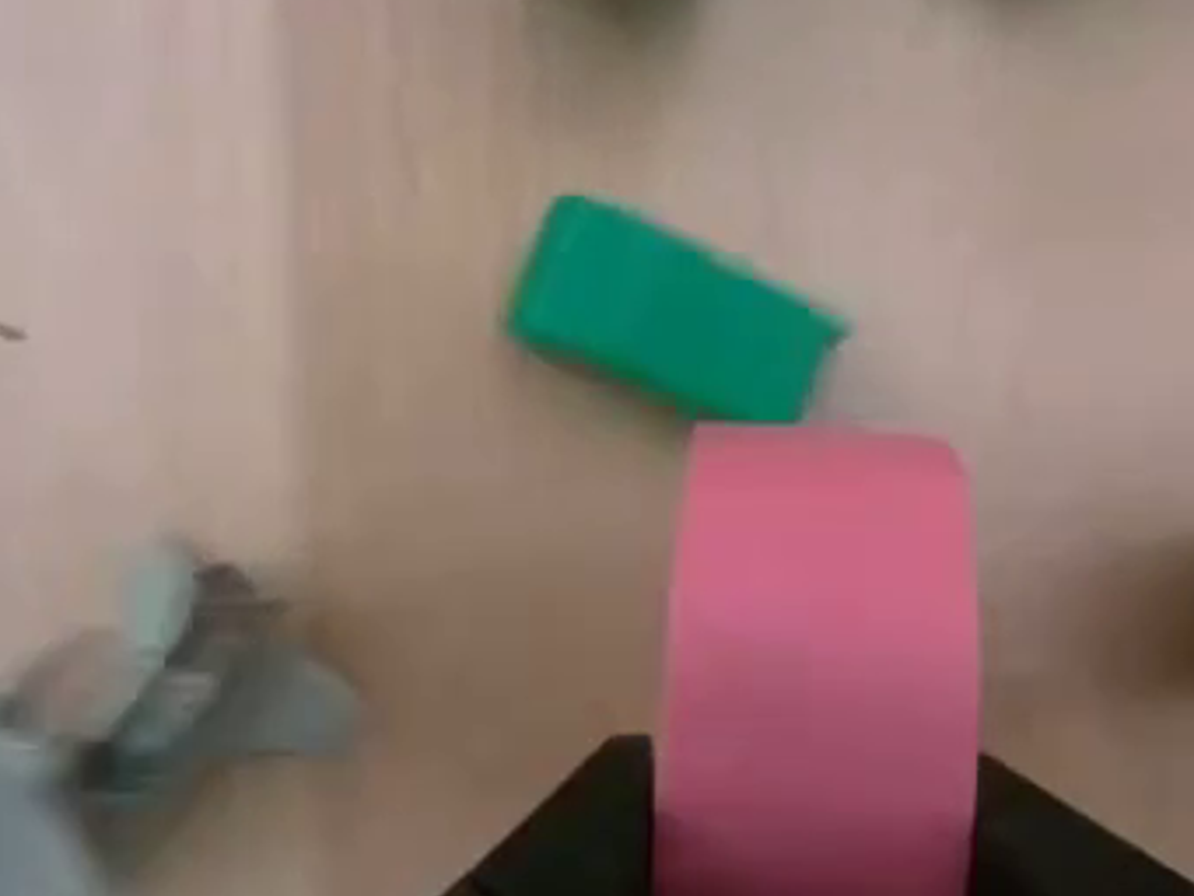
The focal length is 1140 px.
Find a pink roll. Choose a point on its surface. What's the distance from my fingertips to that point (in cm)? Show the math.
Where the fingertips would meet: at (803, 794), depth ≈ 10.9 cm
Pink roll: at (817, 740), depth ≈ 8.4 cm
Ahead = object depth - fingertip depth = 8.4 - 10.9 = -2.5 cm
Right of the fingertips ≈ -0.1 cm
Down from the fingertips ≈ -0.8 cm
Distance = sqrt(ahead^2 + right^2 + down^2) = sqrt((-2.5)^2 + (-0.1)^2 + (-0.8)^2) = 2.6 cm
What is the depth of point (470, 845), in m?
0.146
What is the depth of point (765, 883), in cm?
8.5
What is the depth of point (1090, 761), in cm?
14.7
